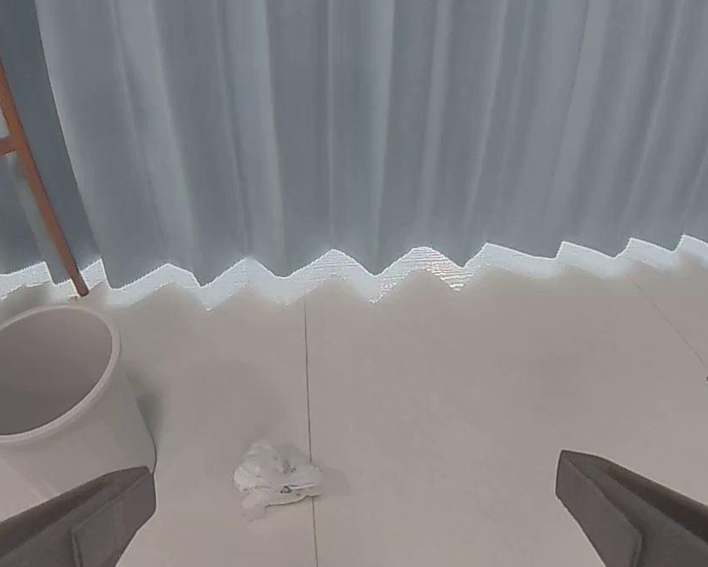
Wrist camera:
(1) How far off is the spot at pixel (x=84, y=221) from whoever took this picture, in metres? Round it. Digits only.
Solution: 0.91
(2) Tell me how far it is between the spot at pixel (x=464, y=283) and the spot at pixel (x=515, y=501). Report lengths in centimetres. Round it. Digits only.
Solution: 50
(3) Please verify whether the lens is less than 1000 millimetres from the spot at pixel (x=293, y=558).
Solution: yes
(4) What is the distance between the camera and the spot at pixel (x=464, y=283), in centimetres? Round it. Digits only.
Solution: 96
